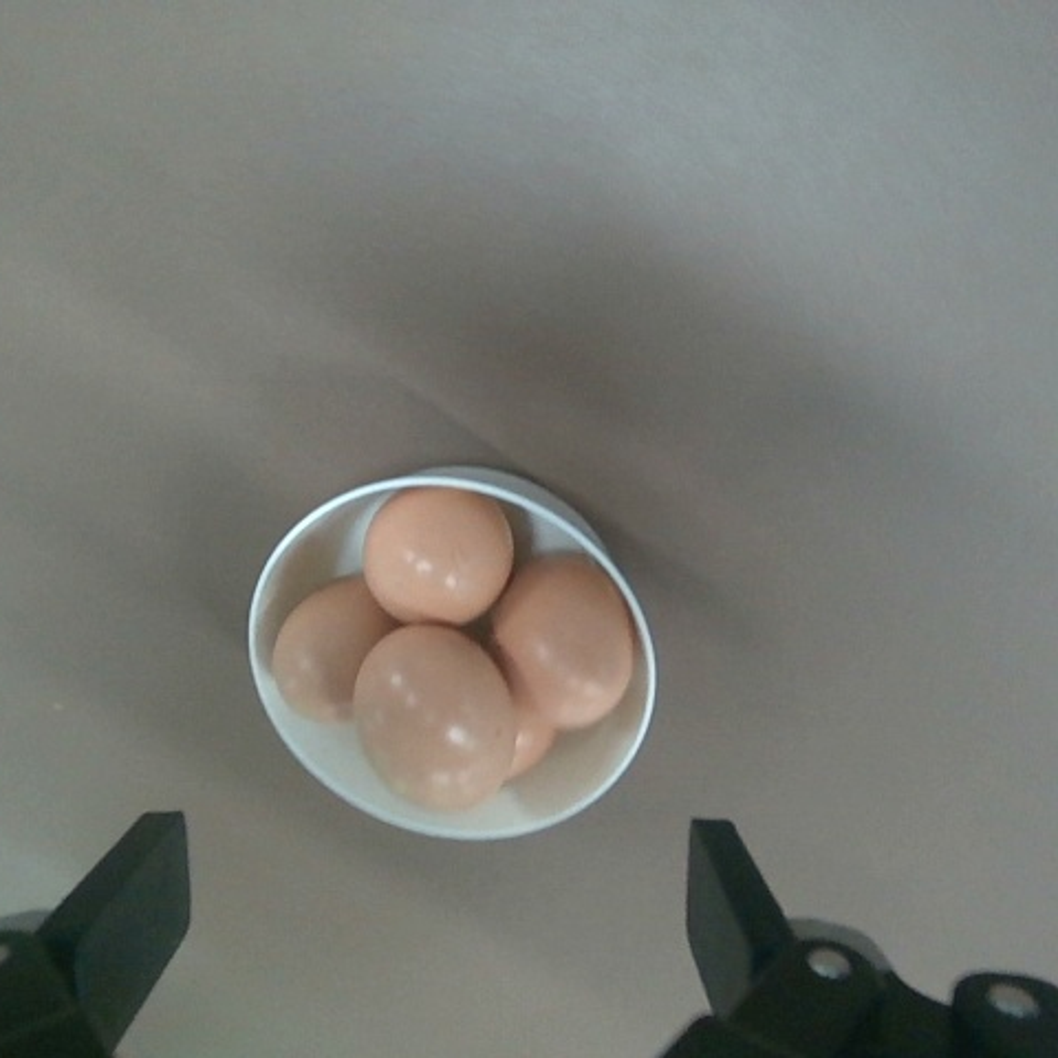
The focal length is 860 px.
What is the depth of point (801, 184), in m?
0.222
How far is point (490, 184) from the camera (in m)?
0.233
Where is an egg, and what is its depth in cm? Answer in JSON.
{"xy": [439, 549], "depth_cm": 22.6}
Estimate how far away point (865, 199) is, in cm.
22.1
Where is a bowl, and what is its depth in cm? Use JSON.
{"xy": [322, 549], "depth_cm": 25.5}
